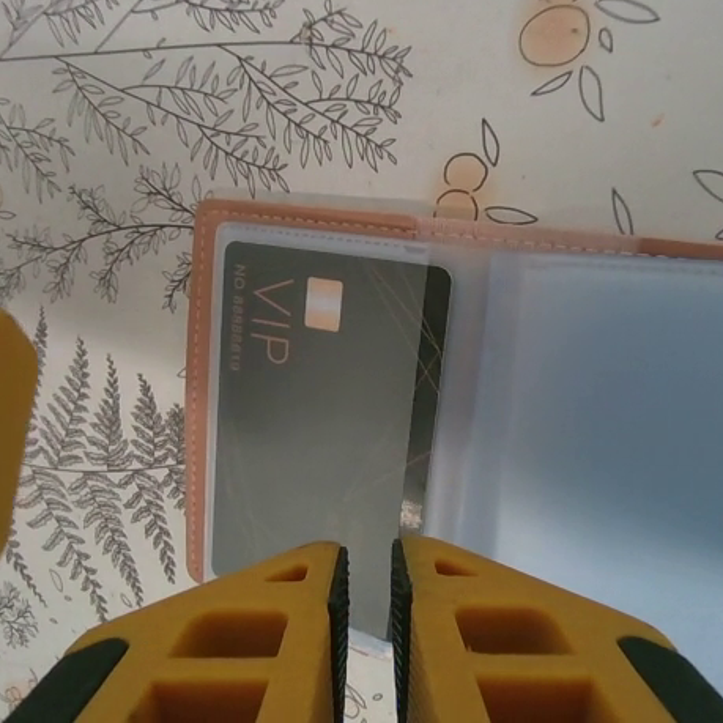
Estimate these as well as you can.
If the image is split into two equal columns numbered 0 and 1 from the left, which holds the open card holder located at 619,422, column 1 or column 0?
column 1
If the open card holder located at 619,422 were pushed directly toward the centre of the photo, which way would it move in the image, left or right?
left
